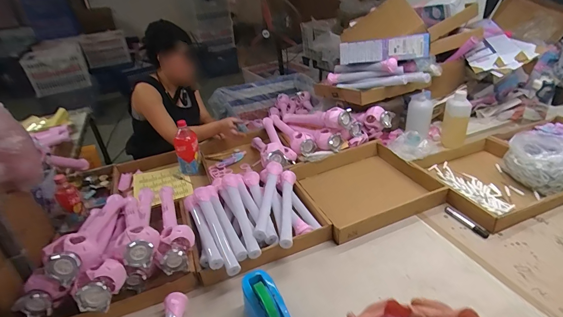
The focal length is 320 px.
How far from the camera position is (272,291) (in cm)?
69.2

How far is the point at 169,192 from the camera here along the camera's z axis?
3.621 ft

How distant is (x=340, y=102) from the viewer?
4.905 feet

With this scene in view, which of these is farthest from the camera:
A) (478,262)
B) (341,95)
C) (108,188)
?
(341,95)

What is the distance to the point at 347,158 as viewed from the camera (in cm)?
128.0

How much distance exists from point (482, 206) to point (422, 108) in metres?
0.537

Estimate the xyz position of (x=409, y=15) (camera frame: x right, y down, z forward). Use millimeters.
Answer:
(687, -766, 1736)

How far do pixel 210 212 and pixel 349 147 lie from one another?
24.44 inches

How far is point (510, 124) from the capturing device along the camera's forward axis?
1.441 metres

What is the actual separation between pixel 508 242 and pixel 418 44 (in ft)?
2.612

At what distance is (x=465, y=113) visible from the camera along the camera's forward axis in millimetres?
1269

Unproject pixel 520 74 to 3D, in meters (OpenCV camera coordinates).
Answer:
(1.196, -0.419, 1.612)

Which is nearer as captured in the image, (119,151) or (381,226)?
(381,226)

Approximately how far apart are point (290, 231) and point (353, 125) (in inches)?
23.06

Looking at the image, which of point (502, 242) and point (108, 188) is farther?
point (108, 188)

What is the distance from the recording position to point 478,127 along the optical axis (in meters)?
1.515

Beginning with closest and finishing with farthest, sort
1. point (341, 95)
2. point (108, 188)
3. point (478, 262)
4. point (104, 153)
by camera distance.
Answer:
1. point (478, 262)
2. point (108, 188)
3. point (341, 95)
4. point (104, 153)

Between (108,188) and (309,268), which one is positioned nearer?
(309,268)

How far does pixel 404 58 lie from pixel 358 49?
189 millimetres

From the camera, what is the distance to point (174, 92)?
158.5 cm

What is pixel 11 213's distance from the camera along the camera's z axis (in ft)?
2.822

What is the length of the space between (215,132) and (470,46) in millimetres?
1228

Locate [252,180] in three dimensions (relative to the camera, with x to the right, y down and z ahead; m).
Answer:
(-0.097, 0.073, 1.087)
